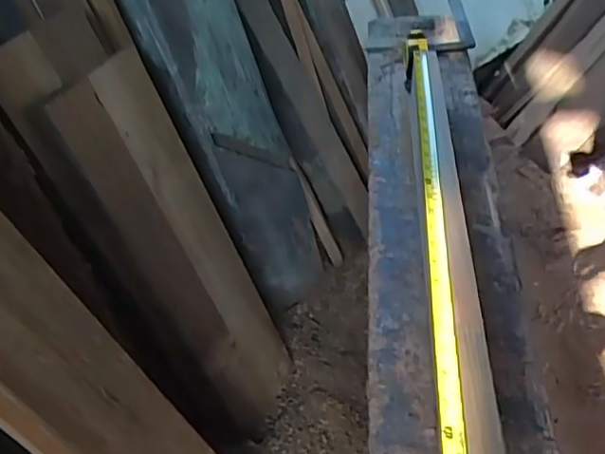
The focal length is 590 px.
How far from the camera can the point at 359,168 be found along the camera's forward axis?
1.456m

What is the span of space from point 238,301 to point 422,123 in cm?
47.2

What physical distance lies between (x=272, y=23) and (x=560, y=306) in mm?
946

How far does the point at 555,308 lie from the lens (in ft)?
4.696

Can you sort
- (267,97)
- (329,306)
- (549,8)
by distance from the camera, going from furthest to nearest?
(549,8) > (329,306) > (267,97)

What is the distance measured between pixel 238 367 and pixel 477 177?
52.8 centimetres

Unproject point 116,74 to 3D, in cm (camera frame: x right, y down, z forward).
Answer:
(-25.3, -20.7, 80.5)

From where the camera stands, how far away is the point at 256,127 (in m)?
1.140

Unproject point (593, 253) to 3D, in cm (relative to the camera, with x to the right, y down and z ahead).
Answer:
(77.1, 6.9, 156.9)

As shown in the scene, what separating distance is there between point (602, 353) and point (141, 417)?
107.1cm

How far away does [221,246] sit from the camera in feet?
3.279

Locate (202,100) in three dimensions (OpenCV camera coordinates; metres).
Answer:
(-0.174, -0.220, 1.029)

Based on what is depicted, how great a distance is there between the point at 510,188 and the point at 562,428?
690mm

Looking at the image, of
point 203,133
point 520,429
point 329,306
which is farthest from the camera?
point 329,306

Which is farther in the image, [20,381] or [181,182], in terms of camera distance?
[181,182]

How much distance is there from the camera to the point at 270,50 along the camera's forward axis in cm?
118.0

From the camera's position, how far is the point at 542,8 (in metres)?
1.938

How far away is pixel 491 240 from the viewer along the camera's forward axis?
2.481 ft

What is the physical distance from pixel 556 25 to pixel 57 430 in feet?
6.521

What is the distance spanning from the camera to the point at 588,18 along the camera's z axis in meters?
1.901

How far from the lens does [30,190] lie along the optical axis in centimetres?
72.4

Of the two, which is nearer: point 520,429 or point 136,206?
point 520,429
